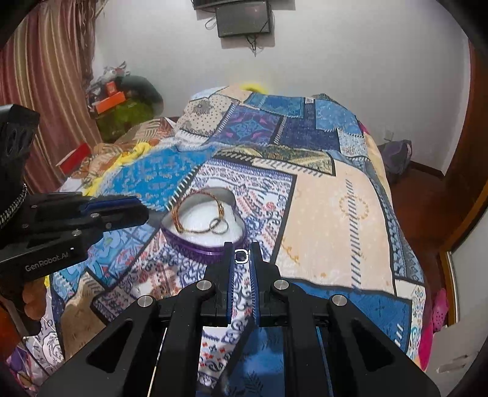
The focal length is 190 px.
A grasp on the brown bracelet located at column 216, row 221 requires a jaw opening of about 64 mm.
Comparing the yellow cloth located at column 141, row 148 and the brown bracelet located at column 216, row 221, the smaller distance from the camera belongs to the brown bracelet.
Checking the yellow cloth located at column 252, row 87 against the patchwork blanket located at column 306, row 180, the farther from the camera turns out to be the yellow cloth.
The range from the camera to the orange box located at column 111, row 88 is 1096 mm.
